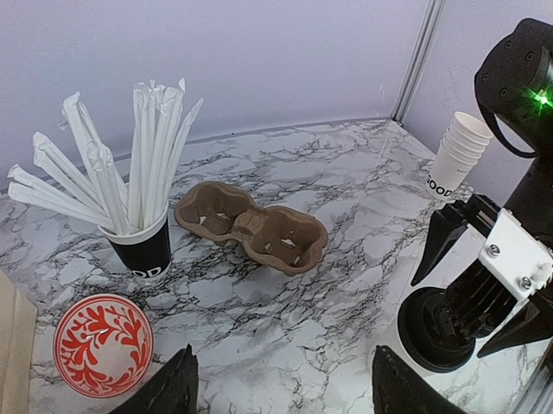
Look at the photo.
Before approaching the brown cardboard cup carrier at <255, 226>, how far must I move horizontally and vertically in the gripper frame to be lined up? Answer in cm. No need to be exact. 4 centimeters to the left / 9 centimeters down
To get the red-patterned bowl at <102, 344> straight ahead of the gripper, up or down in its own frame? down
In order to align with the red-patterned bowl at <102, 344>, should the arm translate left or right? left
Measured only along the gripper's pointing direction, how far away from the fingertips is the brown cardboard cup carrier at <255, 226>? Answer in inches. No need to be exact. about 11 inches
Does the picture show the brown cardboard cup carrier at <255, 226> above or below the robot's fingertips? above
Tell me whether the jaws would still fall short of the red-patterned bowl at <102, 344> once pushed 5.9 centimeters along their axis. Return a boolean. true
